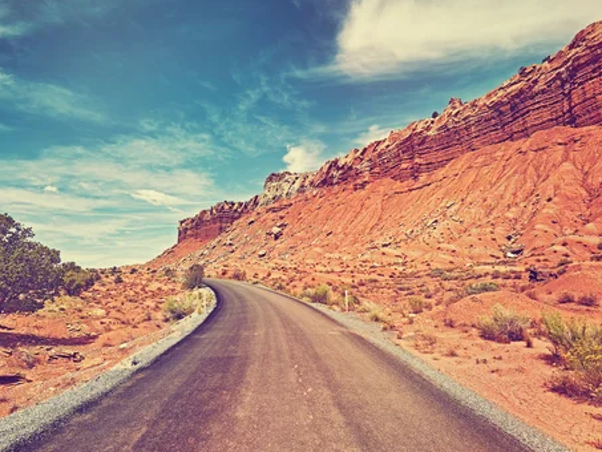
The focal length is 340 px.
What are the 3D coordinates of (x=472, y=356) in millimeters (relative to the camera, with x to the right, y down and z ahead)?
(4869, 3805, 10188)

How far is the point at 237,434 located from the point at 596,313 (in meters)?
16.1

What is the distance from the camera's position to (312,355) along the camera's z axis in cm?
902

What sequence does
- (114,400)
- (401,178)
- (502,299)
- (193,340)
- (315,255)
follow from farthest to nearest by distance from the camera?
(401,178), (315,255), (502,299), (193,340), (114,400)

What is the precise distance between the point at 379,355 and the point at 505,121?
226 ft

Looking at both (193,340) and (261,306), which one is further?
(261,306)

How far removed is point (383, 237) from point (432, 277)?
2819 cm

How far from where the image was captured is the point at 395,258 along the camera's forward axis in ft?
159

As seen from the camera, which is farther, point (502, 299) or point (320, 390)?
point (502, 299)

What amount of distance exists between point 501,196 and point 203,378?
5829 cm

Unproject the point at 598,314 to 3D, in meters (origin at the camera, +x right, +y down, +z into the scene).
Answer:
(11.58, 3.53, 14.52)

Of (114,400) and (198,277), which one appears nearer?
(114,400)

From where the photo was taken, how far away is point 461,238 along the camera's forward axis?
49.4m

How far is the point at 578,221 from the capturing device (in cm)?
4436

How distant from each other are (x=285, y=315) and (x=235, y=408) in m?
11.1

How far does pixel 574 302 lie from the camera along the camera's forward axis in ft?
52.9

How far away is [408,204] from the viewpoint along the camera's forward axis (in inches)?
2728

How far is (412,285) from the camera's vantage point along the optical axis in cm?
2994

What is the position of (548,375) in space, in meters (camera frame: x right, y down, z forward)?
(5.58, 3.44, 8.24)

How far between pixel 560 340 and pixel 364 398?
21.2ft

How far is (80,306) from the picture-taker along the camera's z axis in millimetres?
19986

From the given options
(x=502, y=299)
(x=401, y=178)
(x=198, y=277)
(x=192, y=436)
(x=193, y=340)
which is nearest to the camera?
(x=192, y=436)

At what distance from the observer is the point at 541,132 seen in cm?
6016
